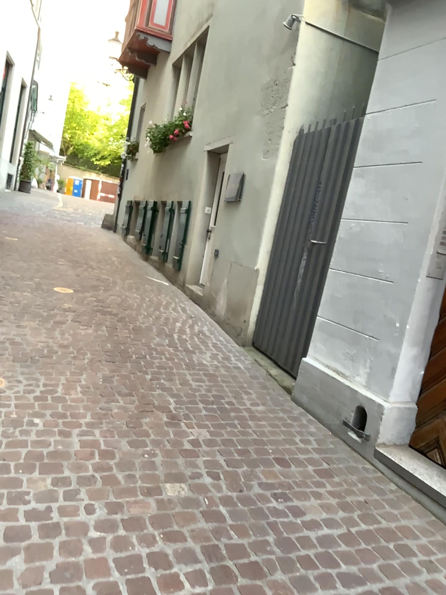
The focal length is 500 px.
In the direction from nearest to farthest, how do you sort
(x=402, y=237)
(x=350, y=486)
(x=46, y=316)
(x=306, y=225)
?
(x=350, y=486)
(x=402, y=237)
(x=306, y=225)
(x=46, y=316)

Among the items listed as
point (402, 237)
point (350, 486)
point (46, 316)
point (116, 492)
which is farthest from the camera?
point (46, 316)

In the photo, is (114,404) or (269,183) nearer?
(114,404)

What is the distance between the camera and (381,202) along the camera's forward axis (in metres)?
3.11

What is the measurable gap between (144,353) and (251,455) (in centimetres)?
161

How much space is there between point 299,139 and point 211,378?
228 centimetres

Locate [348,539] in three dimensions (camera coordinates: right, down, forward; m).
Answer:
(0.54, 1.05, 2.11)

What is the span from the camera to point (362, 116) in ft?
11.6

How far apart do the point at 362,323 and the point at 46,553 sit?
2181mm

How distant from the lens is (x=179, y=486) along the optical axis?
2.26 meters

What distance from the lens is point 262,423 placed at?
3135 millimetres

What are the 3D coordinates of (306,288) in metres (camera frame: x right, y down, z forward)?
(0.68, -0.02, 3.97)

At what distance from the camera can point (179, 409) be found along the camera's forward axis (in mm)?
3098

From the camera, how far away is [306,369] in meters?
3.56

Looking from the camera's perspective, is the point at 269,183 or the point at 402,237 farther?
the point at 269,183

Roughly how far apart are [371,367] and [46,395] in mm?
1951

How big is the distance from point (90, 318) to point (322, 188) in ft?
7.86

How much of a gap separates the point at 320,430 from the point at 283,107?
3005 millimetres

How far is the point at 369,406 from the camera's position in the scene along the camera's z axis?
290 cm

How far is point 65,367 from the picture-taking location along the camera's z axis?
11.2 ft

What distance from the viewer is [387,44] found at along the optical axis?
3250mm

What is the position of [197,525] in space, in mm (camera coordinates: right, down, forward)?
(-100, 949, 2012)

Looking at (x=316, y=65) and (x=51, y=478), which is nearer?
(x=51, y=478)
